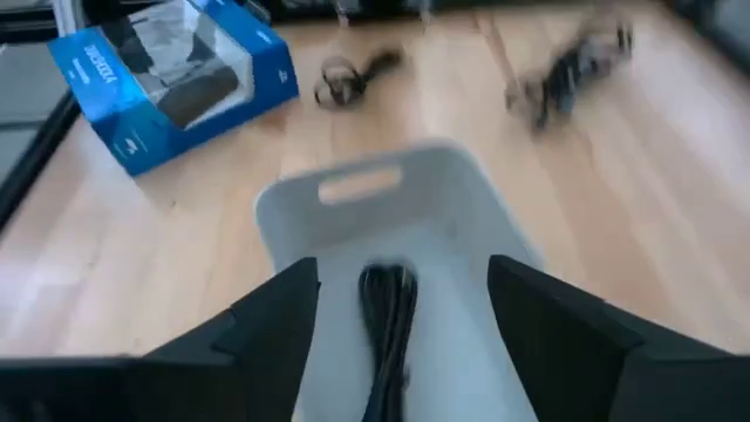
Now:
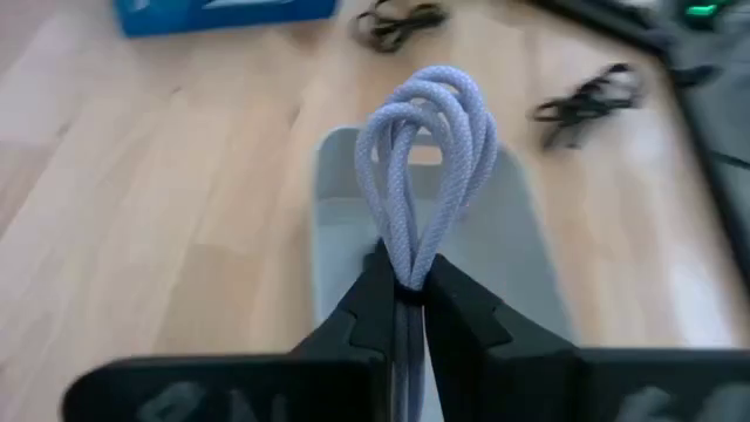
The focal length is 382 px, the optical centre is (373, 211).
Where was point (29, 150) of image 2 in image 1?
[68, 288]
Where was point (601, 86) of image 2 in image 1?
[580, 49]
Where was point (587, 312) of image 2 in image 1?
[640, 285]
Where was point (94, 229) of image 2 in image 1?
[117, 337]
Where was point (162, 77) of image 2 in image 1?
[162, 197]
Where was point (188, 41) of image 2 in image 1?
[180, 162]
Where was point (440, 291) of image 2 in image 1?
on the gripper
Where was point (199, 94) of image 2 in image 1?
[192, 200]
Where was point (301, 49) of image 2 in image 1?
[273, 133]
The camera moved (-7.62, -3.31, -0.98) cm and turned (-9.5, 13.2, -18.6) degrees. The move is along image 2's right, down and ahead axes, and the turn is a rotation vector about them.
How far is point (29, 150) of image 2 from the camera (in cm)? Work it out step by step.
Match in image 1: (68, 288)
Lens distortion: small
Without the rotation = (68, 288) rotated by (9.5, -13.2, 18.6) degrees = (-113, 92)
Parallax in x = -113 - 29 = -142 px
Pixels from centre = -113 - 373 = -486 px
Depth = (focal length * move right - pixels from centre * move ahead) / parallax = (382 * (-7.62) - (-486) * (-0.98)) / (-142) = (-2910.84 - 476.28) / (-142) = -3387.12 / (-142) = 23.9 cm
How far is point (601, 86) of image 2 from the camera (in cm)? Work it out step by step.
Match in image 1: (580, 49)
Lens distortion: small
Without the rotation = (580, 49) rotated by (9.5, -13.2, 18.6) degrees = (536, 52)
Parallax in x = 536 - 601 = -65 px
Pixels from centre = 536 - 373 = 163 px
Depth = (focal length * move right - pixels from centre * move ahead) / parallax = (382 * (-7.62) - 163 * (-0.98)) / (-65) = (-2910.84 - (-159.74)) / (-65) = -2751.1 / (-65) = 42.3 cm
